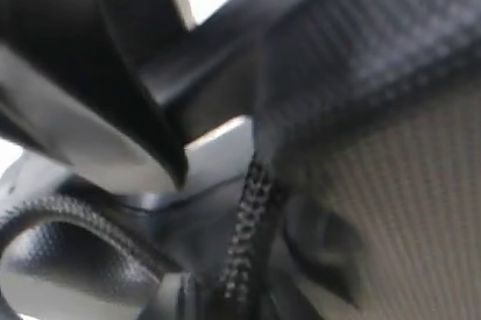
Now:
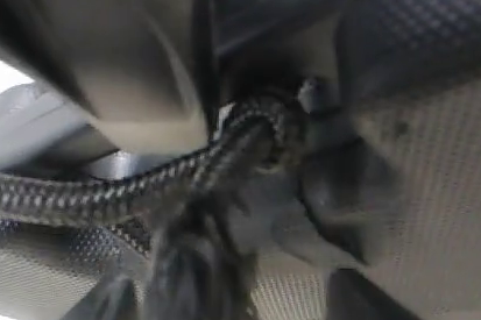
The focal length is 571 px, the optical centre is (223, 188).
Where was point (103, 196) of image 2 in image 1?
moved
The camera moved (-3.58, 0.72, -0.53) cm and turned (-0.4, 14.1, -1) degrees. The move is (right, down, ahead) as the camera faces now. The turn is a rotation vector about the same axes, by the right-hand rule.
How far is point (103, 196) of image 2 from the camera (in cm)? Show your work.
In image 1: it moved, so can't triangulate
Depth by eye: about 11.9 cm
